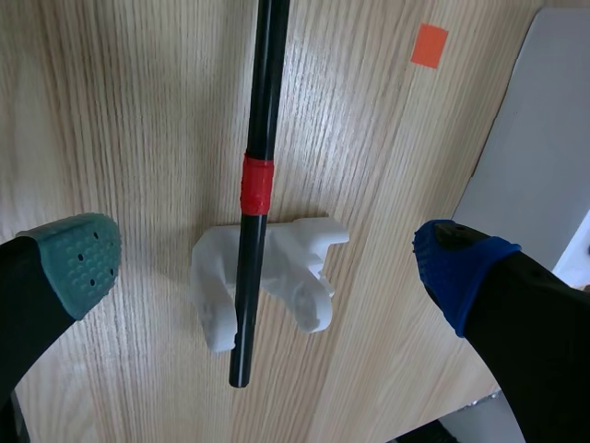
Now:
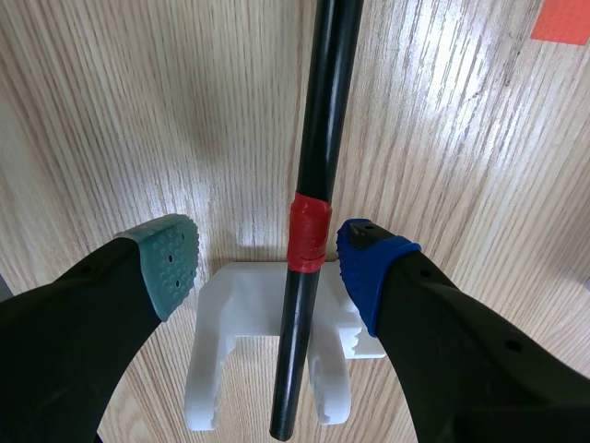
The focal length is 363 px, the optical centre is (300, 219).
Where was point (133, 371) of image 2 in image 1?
[96, 363]
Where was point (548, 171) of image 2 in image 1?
[423, 147]
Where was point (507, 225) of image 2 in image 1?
[402, 187]
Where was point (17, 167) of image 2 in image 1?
[28, 137]
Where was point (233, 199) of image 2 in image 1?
[220, 169]
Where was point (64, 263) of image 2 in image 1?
hidden
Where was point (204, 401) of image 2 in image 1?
[228, 322]
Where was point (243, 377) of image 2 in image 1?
[205, 351]
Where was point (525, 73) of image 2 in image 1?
[409, 82]
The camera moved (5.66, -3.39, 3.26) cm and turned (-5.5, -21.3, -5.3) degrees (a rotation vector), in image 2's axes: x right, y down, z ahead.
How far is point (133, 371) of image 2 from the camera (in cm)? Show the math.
Match in image 1: (96, 363)
Lens distortion: small
Without the rotation = (96, 363) rotated by (5.5, 21.3, 5.3) degrees = (243, 298)
Disparity in x = 243 - 133 = 110 px
Pixels from centre = 243 - 300 = -57 px
Depth = (focal length × move right - pixels from centre × move ahead) / disparity = (363 × 5.66 - (-57) × 3.26) / 110 = (2054.58 - (-185.82)) / 110 = 2240.4 / 110 = 20.4 cm
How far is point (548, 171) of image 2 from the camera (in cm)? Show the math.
Match in image 1: (423, 147)
Lens distortion: small
Without the rotation = (423, 147) rotated by (5.5, 21.3, 5.3) degrees = (622, 109)
Disparity in x = 622 - 548 = 74 px
Pixels from centre = 622 - 300 = 322 px
Depth = (focal length × move right - pixels from centre × move ahead) / disparity = (363 × 5.66 - 322 × 3.26) / 74 = (2054.58 - 1049.72) / 74 = 1004.86 / 74 = 13.6 cm
